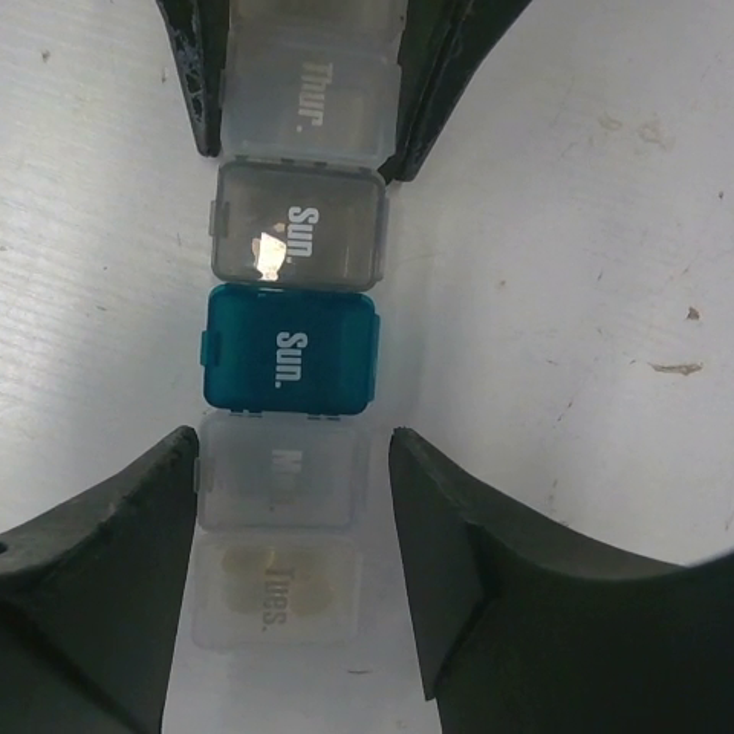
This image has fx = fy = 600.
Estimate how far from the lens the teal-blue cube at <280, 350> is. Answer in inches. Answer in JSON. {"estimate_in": 5.3}
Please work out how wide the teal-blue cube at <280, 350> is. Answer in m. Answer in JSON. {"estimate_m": 0.027}
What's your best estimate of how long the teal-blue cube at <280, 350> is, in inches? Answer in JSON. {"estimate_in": 1.6}
